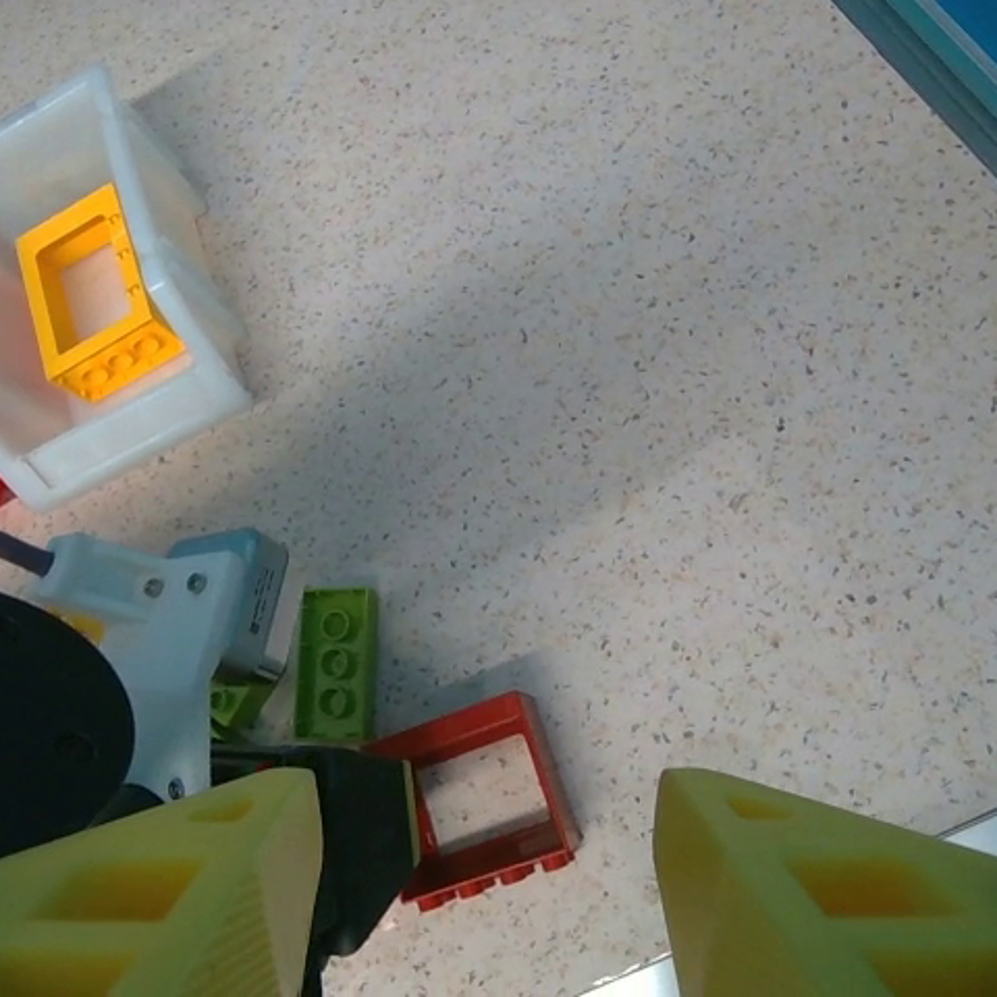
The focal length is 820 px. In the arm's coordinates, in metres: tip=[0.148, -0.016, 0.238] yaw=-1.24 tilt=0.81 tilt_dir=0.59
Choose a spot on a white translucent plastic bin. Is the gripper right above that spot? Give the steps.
White translucent plastic bin: at (77, 140)
Where the gripper would land: (646, 786)
Gap right in the picture ≈ -0.255 m
Gap up in the picture ≈ 0.310 m
Picture right, in the arm's axes = (cos(yaw), sin(yaw)) = (cos(-1.24), sin(-1.24)) = (0.325, -0.946)
Picture up, in the arm's axes = (-sin(yaw), cos(yaw)) = (0.946, 0.325)
Move = gap right · picture right + gap up · picture up = -0.255 · (0.325, -0.946) + 0.310 · (0.946, 0.325) = (0.210, 0.342) m
New position = tip + move = (0.148, -0.016) + (0.210, 0.342) = (0.358, 0.326) m
Length of the move = √(0.210² + 0.342²) = 0.401 m
Lined up (within 0.02 m)? 0.401 ≥ 0.02, so no
